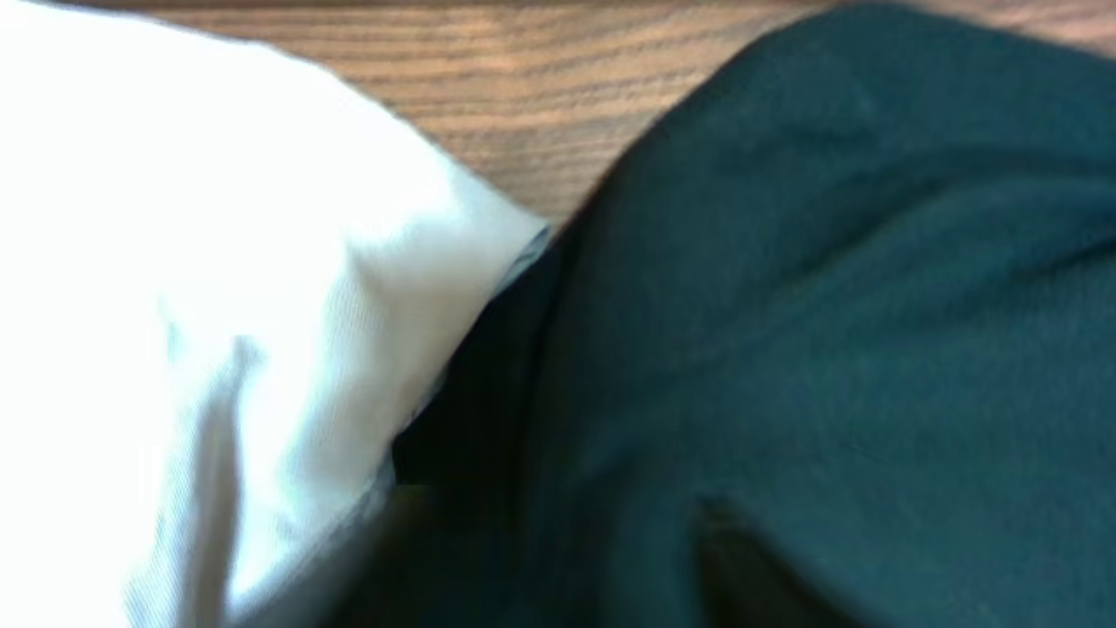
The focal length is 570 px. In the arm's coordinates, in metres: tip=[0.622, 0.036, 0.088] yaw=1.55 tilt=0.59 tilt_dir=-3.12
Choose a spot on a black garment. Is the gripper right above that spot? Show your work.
Black garment: at (792, 356)
Where the gripper would land: (563, 463)
Offset right in the picture ≈ 0.068 m
Offset up in the picture ≈ 0.030 m
Picture right, in the arm's axes = (cos(yaw), sin(yaw)) = (cos(1.55), sin(1.55)) = (0.021, 1.000)
Picture up, in the arm's axes = (-sin(yaw), cos(yaw)) = (-1.000, 0.021)
Move = offset right · picture right + offset up · picture up = 0.068 · (0.021, 1.000) + 0.030 · (-1.000, 0.021) = (-0.029, 0.069) m
Target = tip + move = (0.622, 0.036) + (-0.029, 0.069) = (0.593, 0.105) m
Distance to move = √((-0.029)² + 0.069²) = 0.075 m
Lined up (within 0.02 m)? 0.075 ≥ 0.02, so no
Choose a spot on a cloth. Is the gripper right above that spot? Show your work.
Cloth: at (311, 307)
Where the gripper would land: (563, 463)
Offset right in the picture ≈ -0.052 m
Offset up in the picture ≈ 0.037 m
Picture right, in the arm's axes = (cos(yaw), sin(yaw)) = (cos(1.55), sin(1.55)) = (0.021, 1.000)
Picture up, in the arm's axes = (-sin(yaw), cos(yaw)) = (-1.000, 0.021)
Move = offset right · picture right + offset up · picture up = -0.052 · (0.021, 1.000) + 0.037 · (-1.000, 0.021) = (-0.038, -0.051) m
Target = tip + move = (0.622, 0.036) + (-0.038, -0.051) = (0.584, -0.015) m
Distance to move = √((-0.038)² + (-0.051)²) = 0.064 m
Lined up (within 0.02 m)? 0.064 ≥ 0.02, so no
